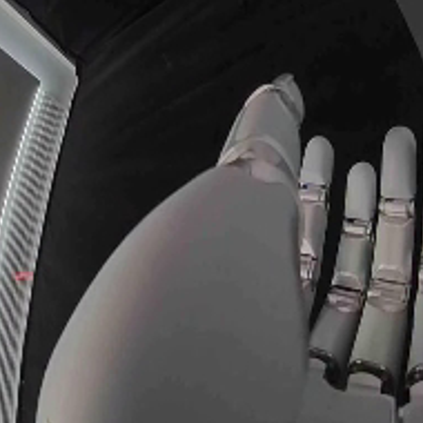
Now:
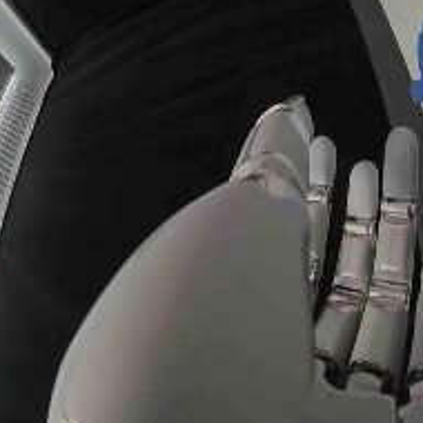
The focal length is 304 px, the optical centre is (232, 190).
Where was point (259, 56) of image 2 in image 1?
[284, 27]
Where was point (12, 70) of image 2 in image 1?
[37, 82]
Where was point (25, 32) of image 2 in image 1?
[46, 44]
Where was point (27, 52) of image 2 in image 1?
[51, 62]
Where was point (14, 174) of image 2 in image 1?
[49, 183]
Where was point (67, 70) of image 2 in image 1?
[92, 73]
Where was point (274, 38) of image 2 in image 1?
[297, 7]
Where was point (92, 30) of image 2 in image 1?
[112, 30]
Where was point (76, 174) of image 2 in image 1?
[111, 173]
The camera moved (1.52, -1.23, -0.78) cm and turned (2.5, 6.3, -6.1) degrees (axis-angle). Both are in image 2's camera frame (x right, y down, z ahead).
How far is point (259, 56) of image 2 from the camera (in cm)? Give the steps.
Same point in image 1: (284, 27)
Lens distortion: too large to triangulate
Depth ≈ 83.7 cm
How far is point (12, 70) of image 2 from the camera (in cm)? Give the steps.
Same point in image 1: (37, 82)
Lens distortion: too large to triangulate
Depth ≈ 121.0 cm
